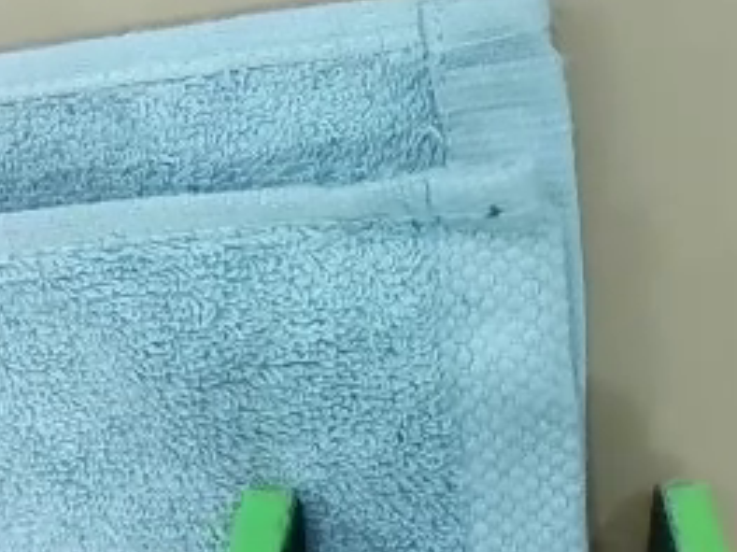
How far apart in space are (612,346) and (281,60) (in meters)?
0.06

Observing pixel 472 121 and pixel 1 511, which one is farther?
pixel 1 511

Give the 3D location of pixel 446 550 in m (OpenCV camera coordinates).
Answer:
(0.011, 0.041, 0.148)

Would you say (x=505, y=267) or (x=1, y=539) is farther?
(x=1, y=539)

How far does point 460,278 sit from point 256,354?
3.3 centimetres

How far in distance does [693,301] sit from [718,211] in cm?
1.4

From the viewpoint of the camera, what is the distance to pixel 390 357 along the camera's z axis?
14.7 centimetres

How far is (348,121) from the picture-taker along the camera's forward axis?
0.470ft

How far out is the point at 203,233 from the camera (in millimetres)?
149

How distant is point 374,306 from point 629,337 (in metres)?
0.04

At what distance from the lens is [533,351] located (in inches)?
5.59

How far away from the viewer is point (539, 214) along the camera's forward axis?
0.14 meters

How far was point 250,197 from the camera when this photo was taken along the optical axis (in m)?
0.15

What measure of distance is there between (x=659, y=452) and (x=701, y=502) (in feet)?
0.08

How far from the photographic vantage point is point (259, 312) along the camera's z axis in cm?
14.9

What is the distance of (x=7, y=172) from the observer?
5.95 inches

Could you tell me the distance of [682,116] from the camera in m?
0.14

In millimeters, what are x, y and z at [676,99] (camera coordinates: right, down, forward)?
(44, -25, 138)

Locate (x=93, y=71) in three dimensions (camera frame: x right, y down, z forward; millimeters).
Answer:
(-42, -30, 147)

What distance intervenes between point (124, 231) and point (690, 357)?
0.09 m

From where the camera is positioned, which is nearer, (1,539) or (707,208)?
(707,208)
